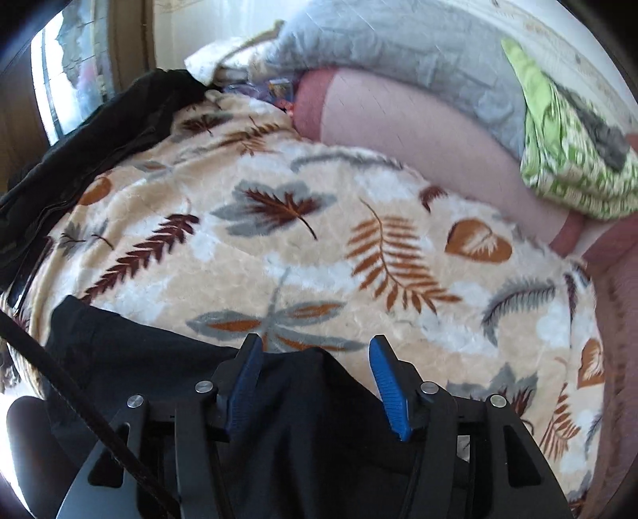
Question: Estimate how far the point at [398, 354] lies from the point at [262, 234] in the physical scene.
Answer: 20.9 cm

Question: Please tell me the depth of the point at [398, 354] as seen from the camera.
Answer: 22.8 cm

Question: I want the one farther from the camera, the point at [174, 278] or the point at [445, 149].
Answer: the point at [445, 149]

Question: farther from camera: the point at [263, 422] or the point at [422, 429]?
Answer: the point at [263, 422]

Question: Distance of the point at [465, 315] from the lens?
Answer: 25.9 cm

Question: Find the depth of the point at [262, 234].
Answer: 29.6 cm

